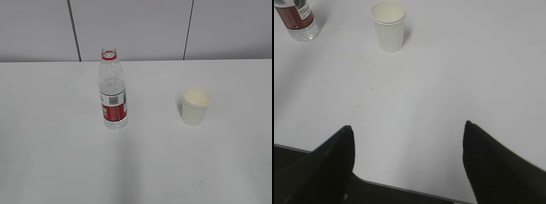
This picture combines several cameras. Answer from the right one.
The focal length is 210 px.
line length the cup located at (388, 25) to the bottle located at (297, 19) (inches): 7.8
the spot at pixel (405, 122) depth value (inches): 14.9
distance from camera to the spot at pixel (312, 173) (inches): 2.8
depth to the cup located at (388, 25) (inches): 15.9
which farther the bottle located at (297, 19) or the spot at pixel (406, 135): bottle located at (297, 19)
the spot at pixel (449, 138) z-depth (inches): 14.3
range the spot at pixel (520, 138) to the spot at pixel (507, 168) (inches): 13.1
